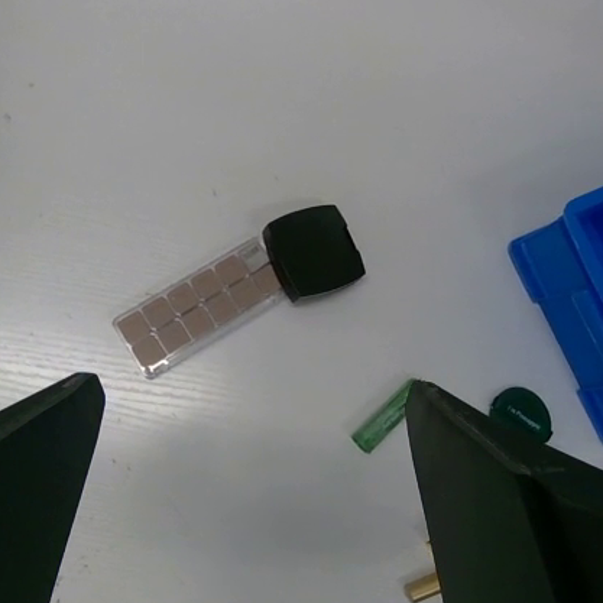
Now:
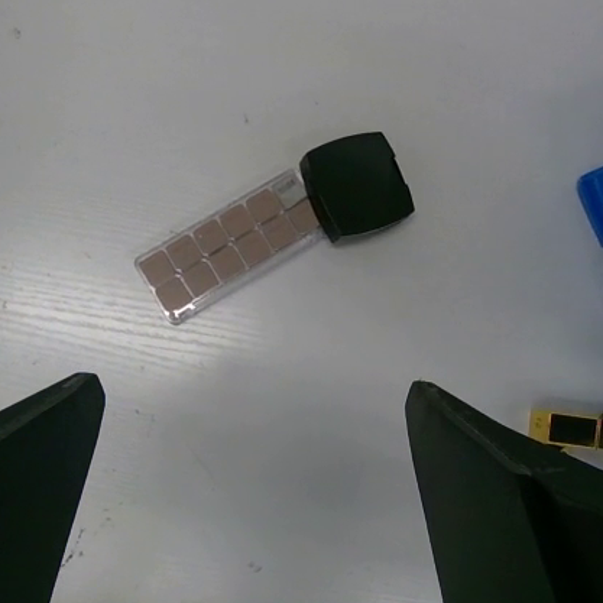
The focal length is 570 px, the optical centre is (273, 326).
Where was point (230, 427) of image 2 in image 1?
[202, 474]
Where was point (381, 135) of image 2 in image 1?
[334, 207]
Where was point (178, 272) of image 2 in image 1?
[153, 330]
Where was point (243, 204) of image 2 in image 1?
[212, 269]
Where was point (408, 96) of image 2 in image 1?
[358, 173]
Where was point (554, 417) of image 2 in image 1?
hidden
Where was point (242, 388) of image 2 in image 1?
[212, 437]
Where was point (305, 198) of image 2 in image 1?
[268, 263]
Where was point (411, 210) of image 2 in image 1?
[362, 273]
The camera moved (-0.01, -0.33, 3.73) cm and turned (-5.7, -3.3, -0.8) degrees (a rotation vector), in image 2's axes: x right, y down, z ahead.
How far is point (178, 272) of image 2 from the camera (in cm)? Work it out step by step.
Match in image 1: (153, 330)
Lens distortion: small
With the camera's turn undone = (153, 330) rotated by (5.7, 3.3, 0.8) degrees = (187, 272)
Parallax in x = 187 - 178 = 9 px, too small to triangulate
Depth by eye: about 37.9 cm
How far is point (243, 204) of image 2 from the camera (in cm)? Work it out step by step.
Match in image 1: (212, 269)
Lens distortion: small
With the camera's turn undone = (212, 269) rotated by (5.7, 3.3, 0.8) degrees = (246, 211)
Parallax in y = 211 - 204 = 7 px, too small to triangulate
Depth by eye: about 38.6 cm
